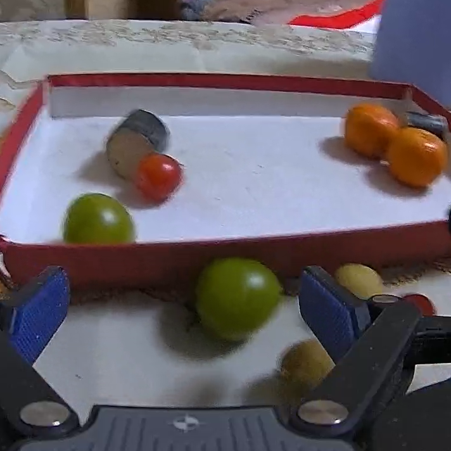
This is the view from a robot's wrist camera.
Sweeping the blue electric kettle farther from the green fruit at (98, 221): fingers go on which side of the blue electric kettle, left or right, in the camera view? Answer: Left
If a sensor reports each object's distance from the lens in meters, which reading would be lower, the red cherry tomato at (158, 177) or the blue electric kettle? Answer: The red cherry tomato
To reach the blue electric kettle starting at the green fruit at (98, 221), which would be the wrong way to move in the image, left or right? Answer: Left
